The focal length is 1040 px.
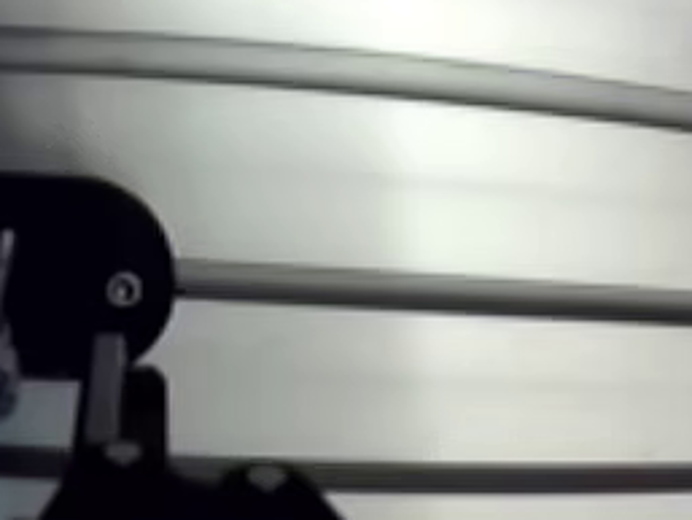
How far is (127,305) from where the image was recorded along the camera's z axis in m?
0.220

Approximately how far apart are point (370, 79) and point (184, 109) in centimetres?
4.3

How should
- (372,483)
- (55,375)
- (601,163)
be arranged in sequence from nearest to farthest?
(55,375)
(601,163)
(372,483)

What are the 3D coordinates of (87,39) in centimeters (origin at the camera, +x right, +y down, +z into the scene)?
(-5.5, -4.8, 21.6)

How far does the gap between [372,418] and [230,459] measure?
3.7cm

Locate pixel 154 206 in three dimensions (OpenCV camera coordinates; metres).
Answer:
(-0.042, -0.012, 0.226)

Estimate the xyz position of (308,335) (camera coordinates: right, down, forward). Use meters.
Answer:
(-0.009, 0.018, 0.243)

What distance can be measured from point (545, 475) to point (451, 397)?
0.041m

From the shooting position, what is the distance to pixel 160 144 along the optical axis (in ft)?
0.728

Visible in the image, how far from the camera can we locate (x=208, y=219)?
229 millimetres

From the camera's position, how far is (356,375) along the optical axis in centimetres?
24.8

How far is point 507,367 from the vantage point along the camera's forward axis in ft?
0.839

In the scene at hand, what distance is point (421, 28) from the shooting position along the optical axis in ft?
0.735

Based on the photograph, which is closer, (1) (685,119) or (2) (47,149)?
(2) (47,149)

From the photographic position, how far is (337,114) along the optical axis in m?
0.227

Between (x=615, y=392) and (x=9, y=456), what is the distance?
15.6 centimetres

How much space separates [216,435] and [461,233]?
7.6 centimetres

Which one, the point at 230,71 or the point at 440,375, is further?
the point at 440,375

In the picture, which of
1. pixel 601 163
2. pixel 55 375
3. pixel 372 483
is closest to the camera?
pixel 55 375

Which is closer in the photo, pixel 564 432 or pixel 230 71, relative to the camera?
pixel 230 71

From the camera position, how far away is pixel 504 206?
24.2cm

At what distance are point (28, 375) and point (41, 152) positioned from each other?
0.049m

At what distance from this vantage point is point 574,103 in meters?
0.243
